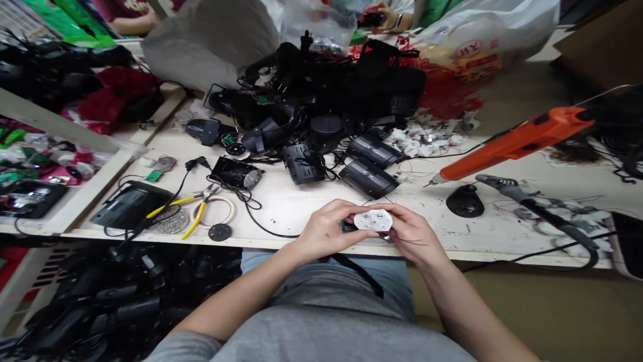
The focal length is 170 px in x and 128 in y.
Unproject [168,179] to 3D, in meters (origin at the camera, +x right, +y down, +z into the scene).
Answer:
(-0.388, -0.005, 0.409)

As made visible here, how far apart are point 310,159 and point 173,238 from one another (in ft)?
1.178

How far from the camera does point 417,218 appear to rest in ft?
0.962

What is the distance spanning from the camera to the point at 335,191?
0.413 meters

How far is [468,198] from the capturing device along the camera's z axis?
1.338 feet

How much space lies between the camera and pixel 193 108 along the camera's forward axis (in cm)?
51.4

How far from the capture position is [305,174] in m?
0.351

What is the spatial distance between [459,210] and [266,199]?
42.1cm

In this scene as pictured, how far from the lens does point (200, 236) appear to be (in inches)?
13.60

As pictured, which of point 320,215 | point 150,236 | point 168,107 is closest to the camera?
point 320,215

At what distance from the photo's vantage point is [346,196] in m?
0.411

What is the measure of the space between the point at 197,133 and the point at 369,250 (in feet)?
1.780

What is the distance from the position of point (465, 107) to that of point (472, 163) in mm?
445

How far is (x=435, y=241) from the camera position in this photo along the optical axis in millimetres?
268

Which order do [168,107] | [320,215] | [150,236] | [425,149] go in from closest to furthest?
[320,215] → [150,236] → [425,149] → [168,107]

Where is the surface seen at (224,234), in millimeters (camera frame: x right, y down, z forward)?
(-201, 147, 348)

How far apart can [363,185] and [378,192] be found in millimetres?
34

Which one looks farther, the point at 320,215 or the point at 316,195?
the point at 316,195

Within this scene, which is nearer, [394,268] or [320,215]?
[320,215]

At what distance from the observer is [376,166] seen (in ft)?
1.277

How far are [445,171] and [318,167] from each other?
22.0 centimetres

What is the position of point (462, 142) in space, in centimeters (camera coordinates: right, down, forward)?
(35.1, -13.0, 46.6)

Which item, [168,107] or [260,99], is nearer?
[260,99]
